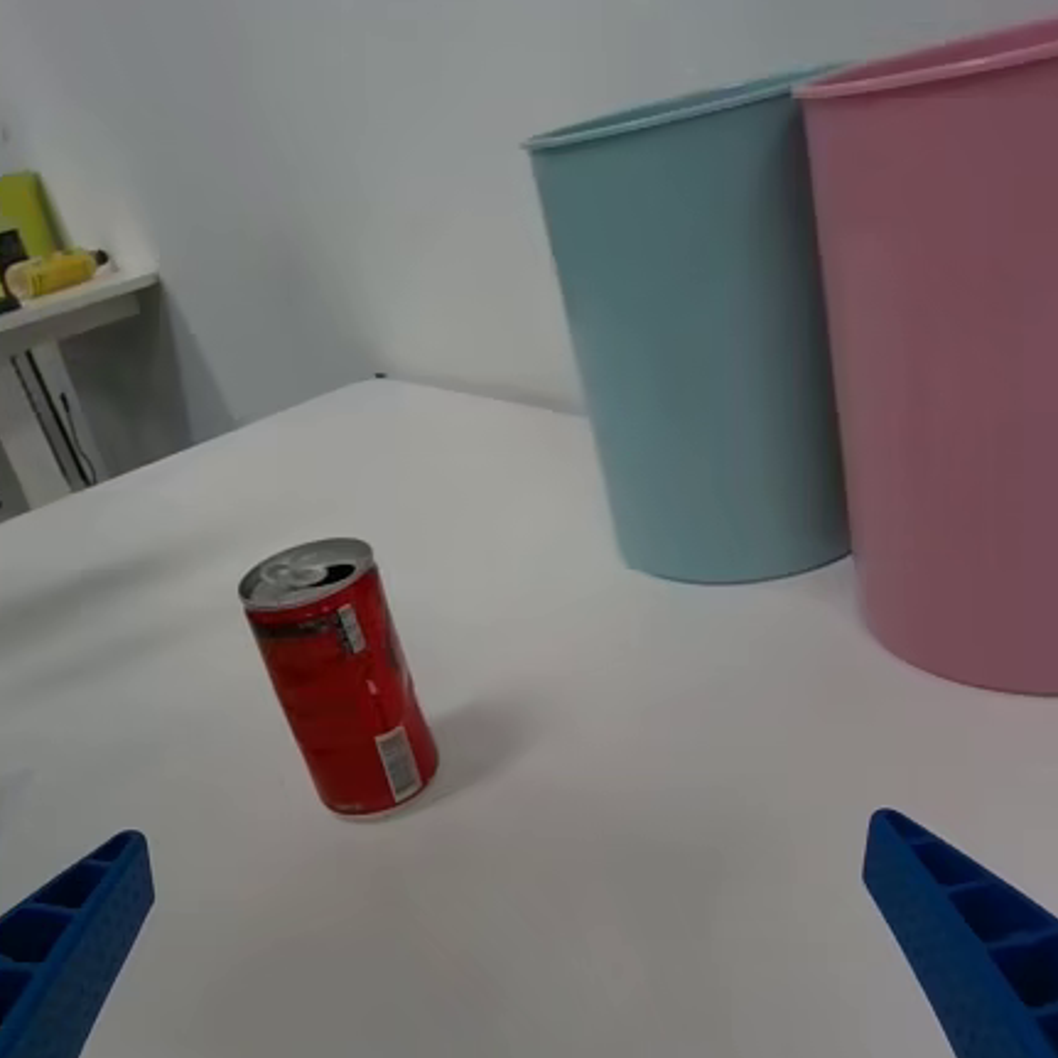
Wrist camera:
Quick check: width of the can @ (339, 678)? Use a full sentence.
The can @ (339, 678) is roughly 5.1 cm across.
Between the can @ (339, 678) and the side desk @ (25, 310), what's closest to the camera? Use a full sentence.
Comparing the can @ (339, 678) and the side desk @ (25, 310), the smaller distance from the camera belongs to the can.
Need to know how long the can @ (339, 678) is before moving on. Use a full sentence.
Lengthwise, the can @ (339, 678) comes in at around 11.0 cm.
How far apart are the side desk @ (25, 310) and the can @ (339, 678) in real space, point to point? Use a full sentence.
The side desk @ (25, 310) and the can @ (339, 678) are 150.4 cm apart.
